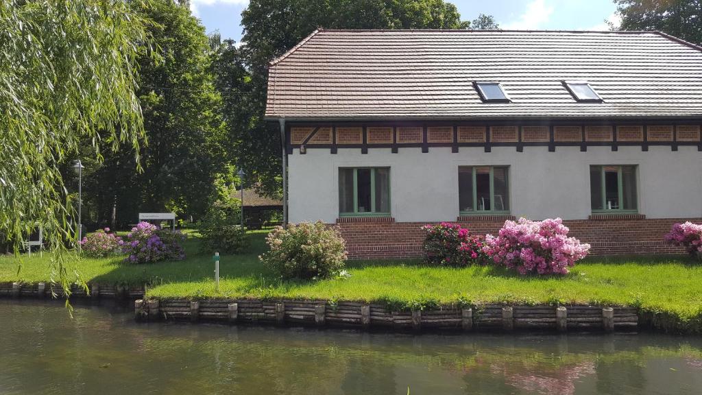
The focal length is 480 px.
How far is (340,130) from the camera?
12.9 m

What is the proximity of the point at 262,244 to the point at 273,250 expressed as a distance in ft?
28.1

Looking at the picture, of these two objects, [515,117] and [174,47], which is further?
[174,47]

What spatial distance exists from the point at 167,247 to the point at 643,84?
15334 mm

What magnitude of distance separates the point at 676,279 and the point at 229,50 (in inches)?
795

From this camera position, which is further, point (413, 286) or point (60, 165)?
point (60, 165)

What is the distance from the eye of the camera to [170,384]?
6.37 meters

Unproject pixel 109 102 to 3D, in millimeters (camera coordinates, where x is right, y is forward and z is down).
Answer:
(-3001, 5988, -1179)

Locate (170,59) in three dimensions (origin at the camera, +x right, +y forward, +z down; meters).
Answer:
(-9.00, 24.02, -6.88)

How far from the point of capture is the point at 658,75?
15.1 meters

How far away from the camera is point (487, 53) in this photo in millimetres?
16016

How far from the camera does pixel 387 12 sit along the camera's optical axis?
22.5 meters

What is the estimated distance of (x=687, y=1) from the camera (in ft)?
85.3

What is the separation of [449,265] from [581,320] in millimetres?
3494

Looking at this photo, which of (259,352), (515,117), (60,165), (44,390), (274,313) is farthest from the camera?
(60,165)

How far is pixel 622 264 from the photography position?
11.6m

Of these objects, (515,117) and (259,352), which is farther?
(515,117)

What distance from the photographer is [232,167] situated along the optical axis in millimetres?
27766

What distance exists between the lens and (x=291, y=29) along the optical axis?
73.8 ft

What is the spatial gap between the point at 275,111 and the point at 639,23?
2568 cm

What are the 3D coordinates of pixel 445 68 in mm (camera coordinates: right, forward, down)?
(2984, 15156, -4062)

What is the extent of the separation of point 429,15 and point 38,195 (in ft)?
72.2

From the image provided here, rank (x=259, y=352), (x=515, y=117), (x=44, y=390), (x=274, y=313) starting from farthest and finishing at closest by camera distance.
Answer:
(x=515, y=117) → (x=274, y=313) → (x=259, y=352) → (x=44, y=390)
